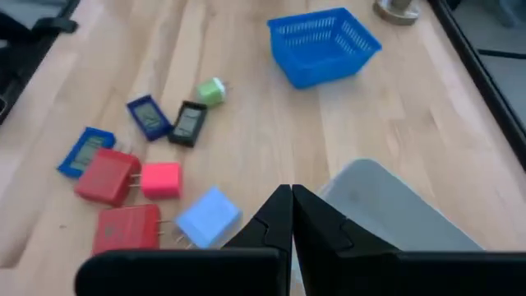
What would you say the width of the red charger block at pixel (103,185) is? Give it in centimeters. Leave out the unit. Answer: 4.8
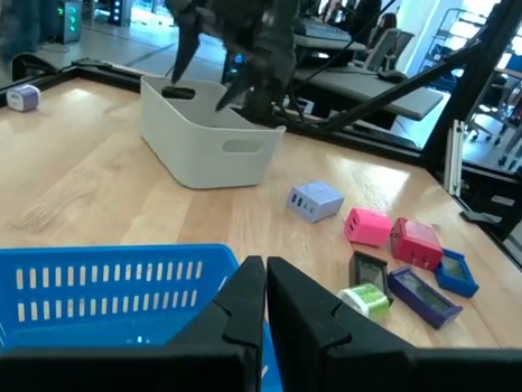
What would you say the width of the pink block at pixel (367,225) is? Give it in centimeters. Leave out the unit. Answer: 4.7
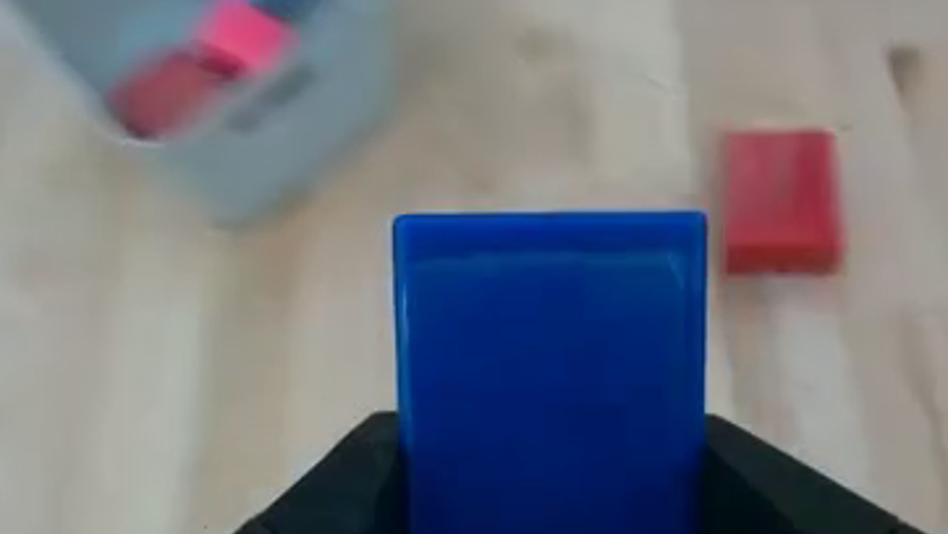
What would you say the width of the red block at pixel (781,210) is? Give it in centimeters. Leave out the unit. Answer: 4.4
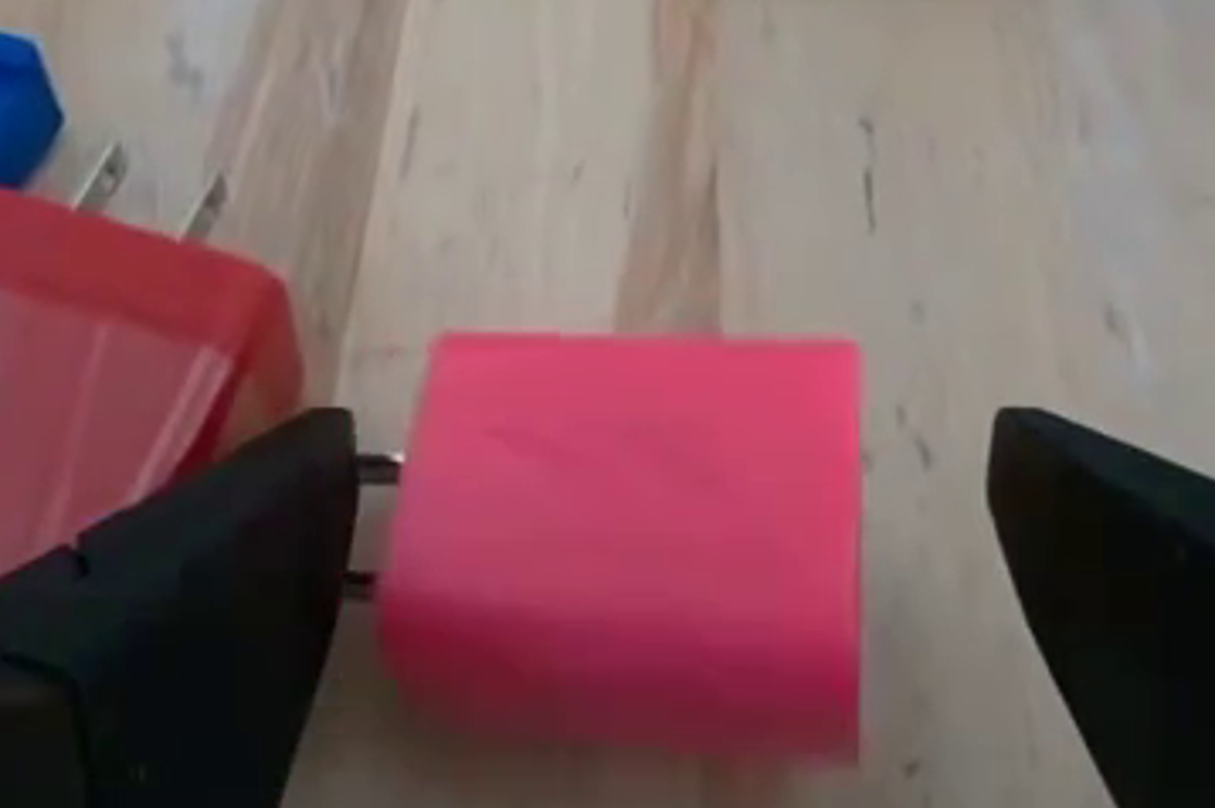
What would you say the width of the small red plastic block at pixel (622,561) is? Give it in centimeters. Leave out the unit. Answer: 3.9
